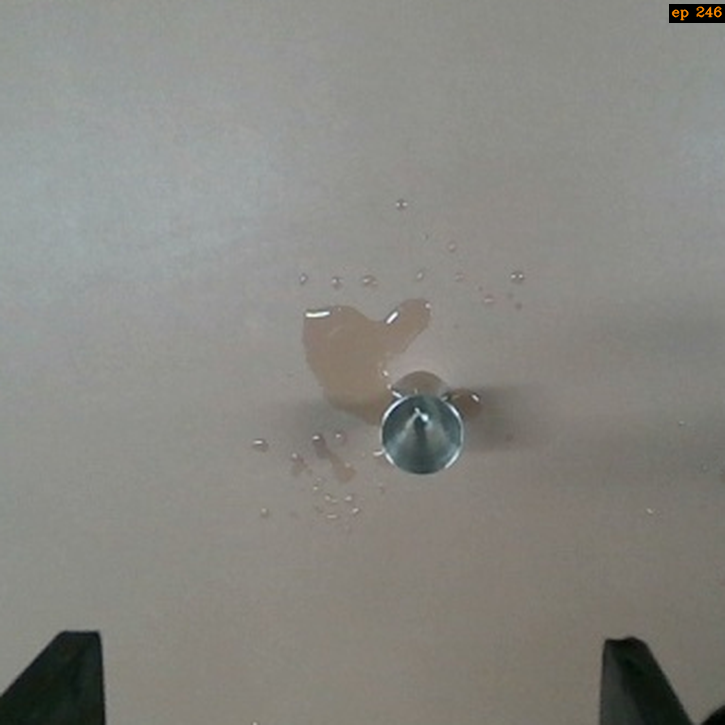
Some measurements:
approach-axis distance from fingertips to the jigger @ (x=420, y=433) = 0.330 m
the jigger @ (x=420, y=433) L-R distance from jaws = right: 0.018 m
